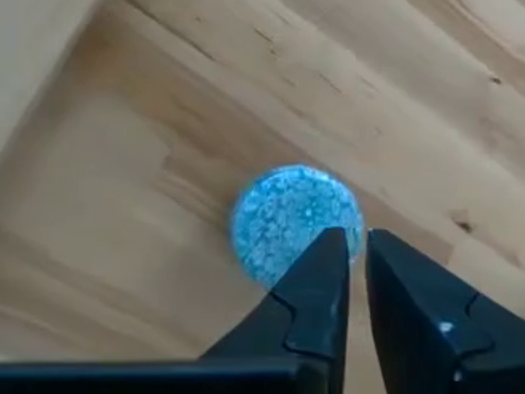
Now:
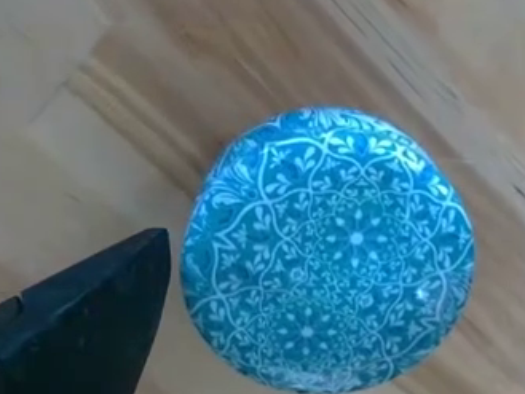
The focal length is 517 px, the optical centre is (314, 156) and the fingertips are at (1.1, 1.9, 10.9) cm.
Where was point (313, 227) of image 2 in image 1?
[290, 211]
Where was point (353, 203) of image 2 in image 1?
[303, 197]
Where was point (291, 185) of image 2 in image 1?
[277, 195]
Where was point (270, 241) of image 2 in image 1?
[274, 221]
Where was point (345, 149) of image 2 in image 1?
[295, 175]
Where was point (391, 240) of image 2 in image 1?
[323, 210]
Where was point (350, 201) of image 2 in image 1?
[302, 197]
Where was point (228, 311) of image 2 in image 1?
[261, 259]
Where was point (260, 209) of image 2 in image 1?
[267, 208]
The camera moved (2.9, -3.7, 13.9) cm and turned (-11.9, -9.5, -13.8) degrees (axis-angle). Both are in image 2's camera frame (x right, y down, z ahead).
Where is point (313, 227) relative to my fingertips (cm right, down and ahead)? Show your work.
Same point in image 1: (290, 211)
Lens distortion: small
Corrected for the turn = (290, 211) rotated by (11.9, 9.5, 13.8) degrees = (376, 107)
Shift in y = 107 - 227 = -120 px
Pixels from centre = 107 - 156 = -49 px
Depth = (focal length * move down - pixels from centre * move ahead) / shift = (517 * (-3.7) - (-49) * 13.9) / (-120) = (-1912.9 - (-681.1)) / (-120) = -1231.8 / (-120) = 10.3 cm
Right of the camera = (x - centre x) * depth / focal length = (313 - 314) * 10.3 / 517 = 0.0 cm
Down from the camera = (y - centre y) * depth / focal length = (227 - 156) * 10.3 / 517 = 1.4 cm
Offset = (right, down, depth) - fingertips = (0.0, 1.4, 10.3) - (1.1, 1.9, 10.9) = (-1.1, -0.5, -0.6) cm
Is that point where the fingertips would close? yes
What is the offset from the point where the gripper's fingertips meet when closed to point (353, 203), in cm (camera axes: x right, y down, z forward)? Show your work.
Same point in image 1: (303, 197)
Lens distortion: small
Corrected for the turn = (303, 197) rotated by (11.9, 9.5, 13.8) degrees = (392, 96)
Shift in y = 96 - 203 = -107 px
Pixels from centre = 96 - 156 = -60 px
Depth = (focal length * move down - pixels from centre * move ahead) / shift = (517 * (-3.7) - (-60) * 13.9) / (-107) = (-1912.9 - (-834)) / (-107) = -1078.9 / (-107) = 10.1 cm
Right of the camera = (x - centre x) * depth / focal length = (353 - 314) * 10.1 / 517 = 0.8 cm
Down from the camera = (y - centre y) * depth / focal length = (203 - 156) * 10.1 / 517 = 0.9 cm
Offset = (right, down, depth) - fingertips = (0.8, 0.9, 10.1) - (1.1, 1.9, 10.9) = (-0.3, -1.0, -0.8) cm
Is that point where the fingertips would close? maybe
